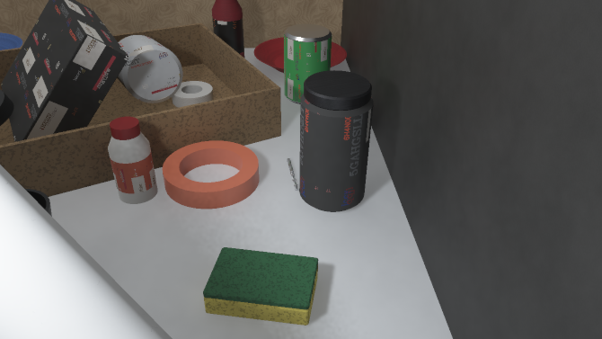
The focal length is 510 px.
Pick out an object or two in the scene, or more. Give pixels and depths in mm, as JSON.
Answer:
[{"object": "jar", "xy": [334, 139], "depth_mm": 537}, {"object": "bottle", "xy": [131, 162], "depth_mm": 577}]

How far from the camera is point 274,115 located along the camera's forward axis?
720mm

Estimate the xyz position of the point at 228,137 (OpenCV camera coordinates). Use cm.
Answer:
(-9.7, -4.4, 70.0)

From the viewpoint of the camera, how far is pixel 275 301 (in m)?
0.450

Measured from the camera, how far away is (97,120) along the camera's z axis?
2.519ft

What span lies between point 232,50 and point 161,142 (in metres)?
0.228

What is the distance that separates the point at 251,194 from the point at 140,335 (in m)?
0.406

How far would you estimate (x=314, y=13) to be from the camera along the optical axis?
1.130 m

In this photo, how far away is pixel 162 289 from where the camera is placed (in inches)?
19.65

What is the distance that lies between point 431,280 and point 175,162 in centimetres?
33.4

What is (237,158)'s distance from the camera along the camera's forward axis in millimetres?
660

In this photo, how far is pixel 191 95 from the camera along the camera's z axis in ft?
2.615

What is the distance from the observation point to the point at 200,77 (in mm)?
899

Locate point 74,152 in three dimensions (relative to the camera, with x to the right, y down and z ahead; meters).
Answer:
(-0.259, -0.020, 0.607)
